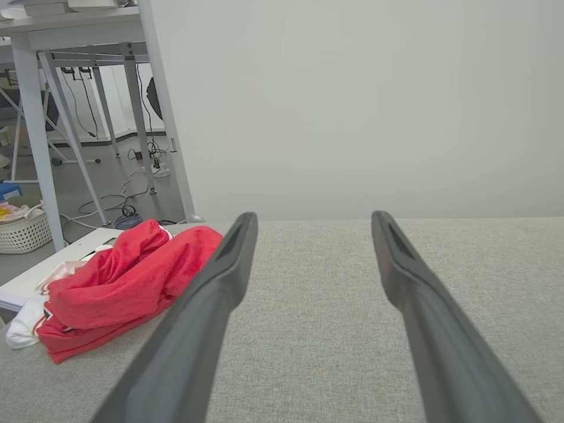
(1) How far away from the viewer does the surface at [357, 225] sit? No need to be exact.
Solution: around 0.46 m
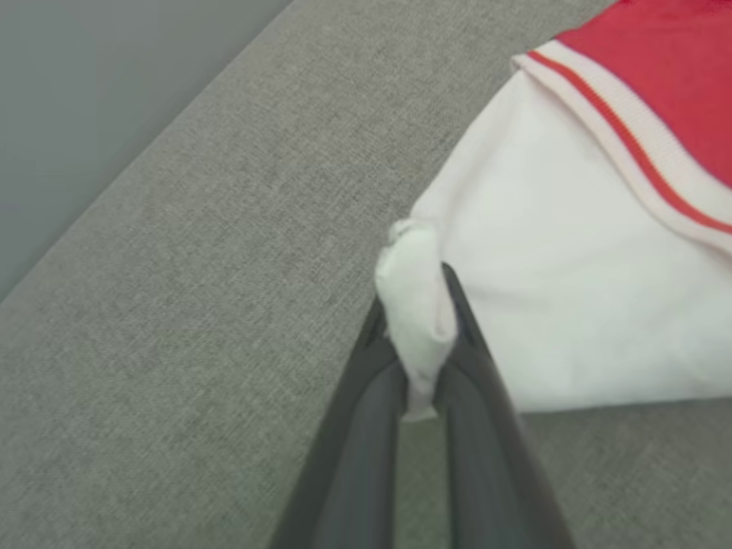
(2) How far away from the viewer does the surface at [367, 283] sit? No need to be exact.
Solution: around 0.13 m
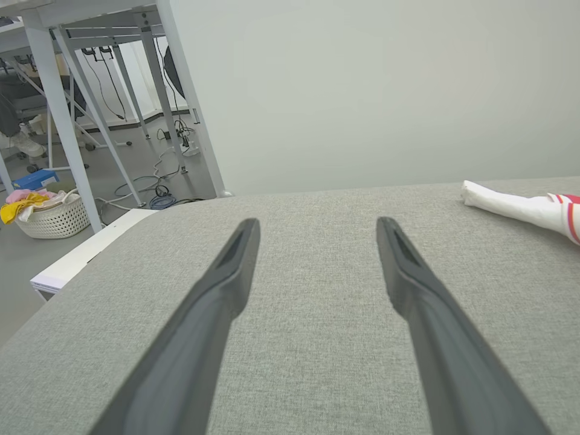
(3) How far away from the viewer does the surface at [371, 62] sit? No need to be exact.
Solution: around 0.54 m
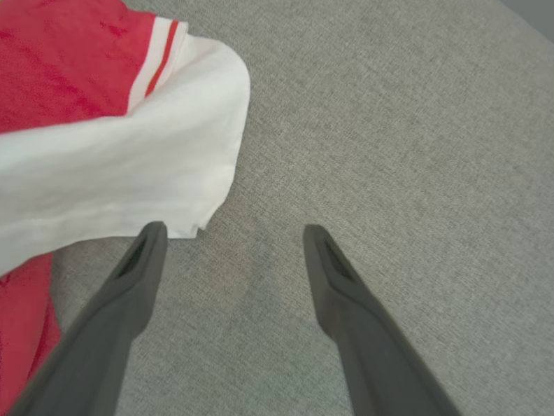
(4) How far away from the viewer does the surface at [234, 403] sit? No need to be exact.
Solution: around 0.16 m
